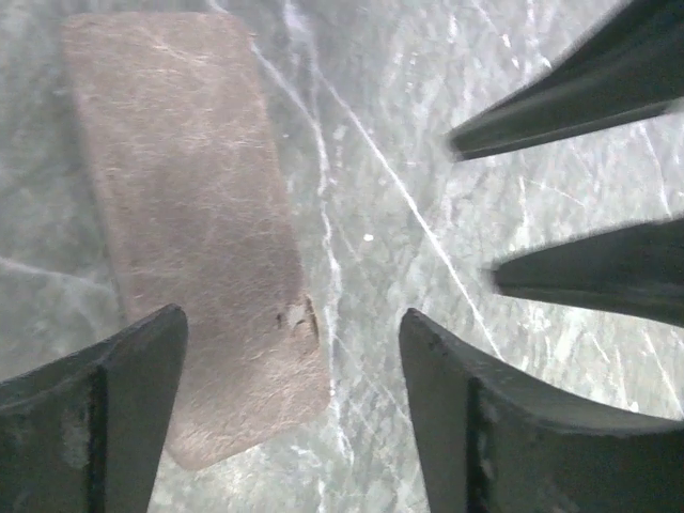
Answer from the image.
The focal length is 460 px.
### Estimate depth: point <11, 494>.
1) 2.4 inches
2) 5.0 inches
1

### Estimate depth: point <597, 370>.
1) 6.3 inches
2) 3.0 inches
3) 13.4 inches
3

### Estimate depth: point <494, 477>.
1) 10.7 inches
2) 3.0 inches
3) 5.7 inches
2

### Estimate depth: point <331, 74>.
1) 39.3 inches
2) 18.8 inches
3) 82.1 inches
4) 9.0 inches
4

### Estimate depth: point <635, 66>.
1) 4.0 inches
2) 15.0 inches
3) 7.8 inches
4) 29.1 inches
1

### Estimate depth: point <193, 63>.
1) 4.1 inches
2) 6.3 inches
2

